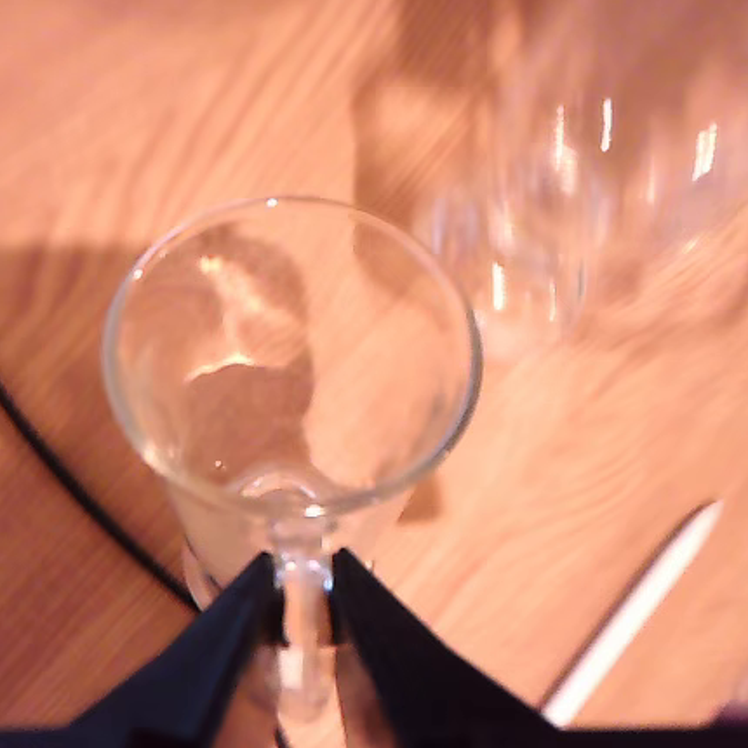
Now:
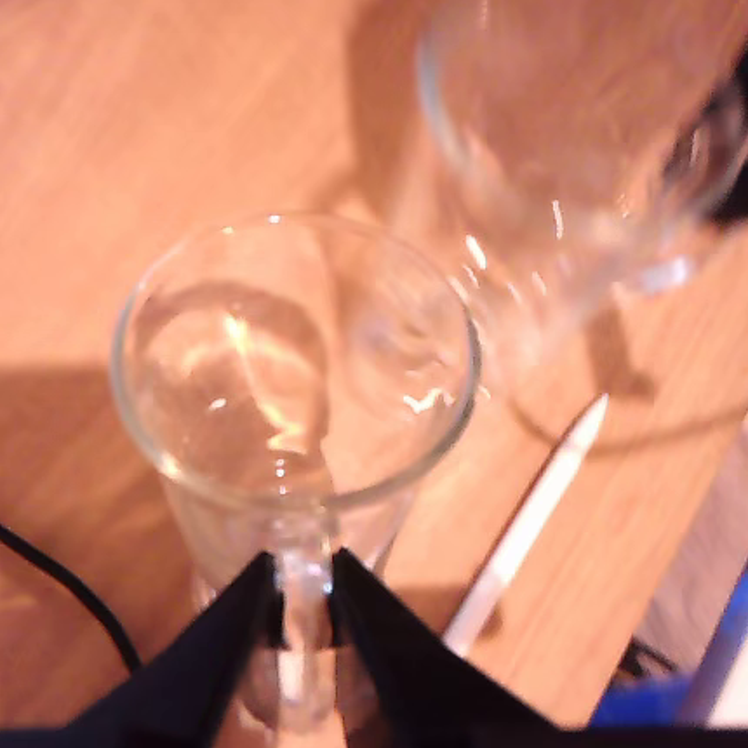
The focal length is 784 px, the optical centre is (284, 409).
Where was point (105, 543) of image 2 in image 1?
hidden
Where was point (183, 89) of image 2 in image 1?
[358, 139]
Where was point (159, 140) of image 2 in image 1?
[330, 189]
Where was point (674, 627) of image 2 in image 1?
hidden
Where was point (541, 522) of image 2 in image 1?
[642, 615]
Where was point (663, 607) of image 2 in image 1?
hidden
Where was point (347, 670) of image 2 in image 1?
on the gripper
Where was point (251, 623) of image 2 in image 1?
on the gripper
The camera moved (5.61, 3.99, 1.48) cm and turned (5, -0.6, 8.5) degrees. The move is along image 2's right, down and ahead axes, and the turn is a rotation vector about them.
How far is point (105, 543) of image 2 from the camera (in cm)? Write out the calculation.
In image 1: hidden, so can't triangulate
Depth by eye ≈ 24.3 cm
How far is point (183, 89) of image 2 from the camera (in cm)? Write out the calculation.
In image 1: (358, 139)
Lens distortion: small
Without the rotation = (358, 139) rotated by (-5, 0.6, -8.5) degrees = (330, 205)
Disparity in x = 330 - 183 = 147 px
Pixels from centre = 330 - 284 = 46 px
Depth = (focal length * move right - pixels from centre * move ahead) / disparity = (784 * 5.61 - 46 * 1.48) / 147 = (4398.24 - 68.08) / 147 = 4330.16 / 147 = 29.5 cm
